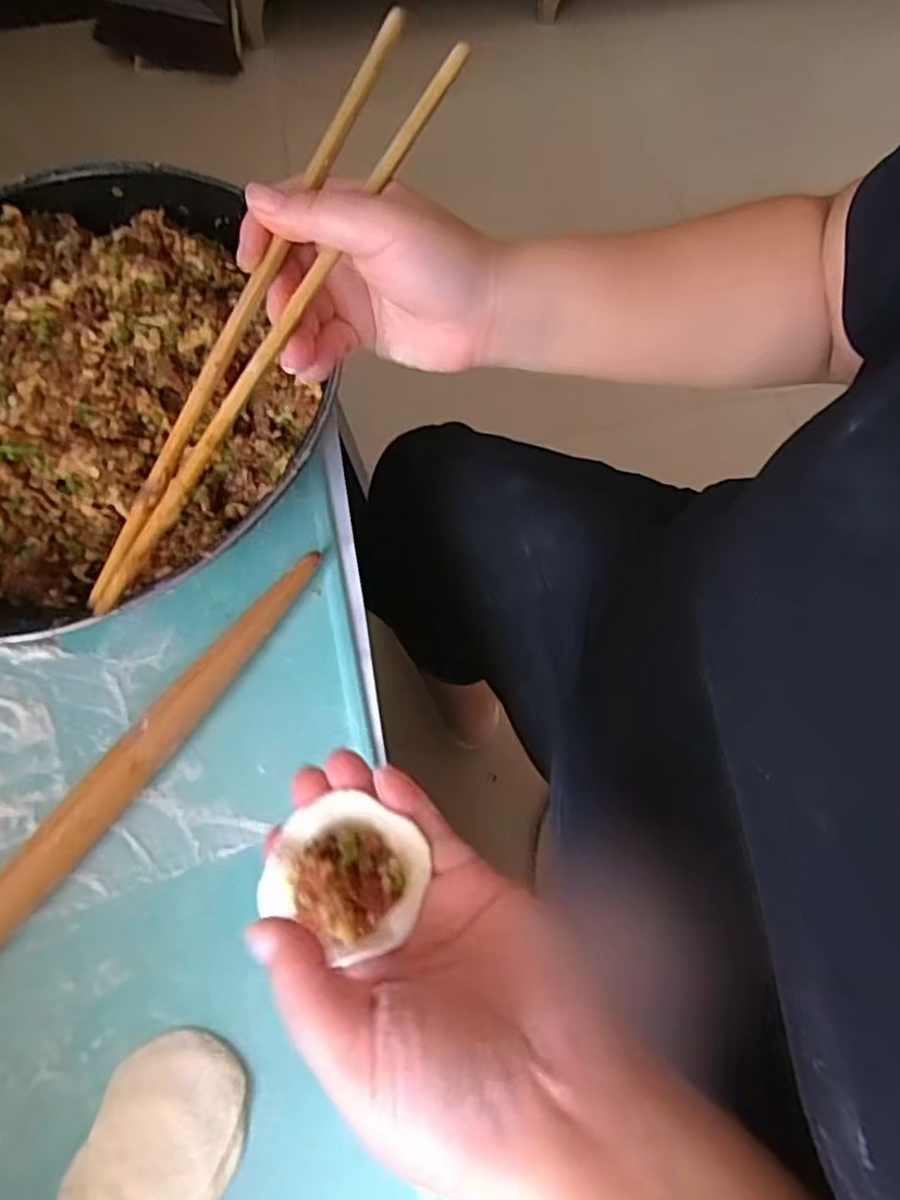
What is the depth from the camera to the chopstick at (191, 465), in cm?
27.6
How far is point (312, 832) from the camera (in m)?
0.235
